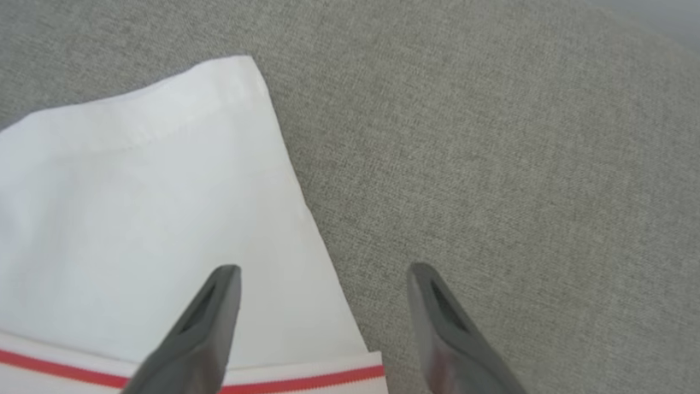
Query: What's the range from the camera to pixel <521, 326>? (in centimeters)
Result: It's roughly 15.6 centimeters from the lens.
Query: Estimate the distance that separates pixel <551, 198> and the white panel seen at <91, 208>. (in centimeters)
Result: Straight line: 17.5 centimeters.
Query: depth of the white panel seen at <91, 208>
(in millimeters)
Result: That's 145 millimeters.
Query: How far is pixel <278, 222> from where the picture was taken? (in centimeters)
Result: Depth: 15.3 centimeters.
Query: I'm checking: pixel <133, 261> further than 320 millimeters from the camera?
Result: No.
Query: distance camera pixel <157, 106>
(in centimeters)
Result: 15.9 centimeters, roughly.
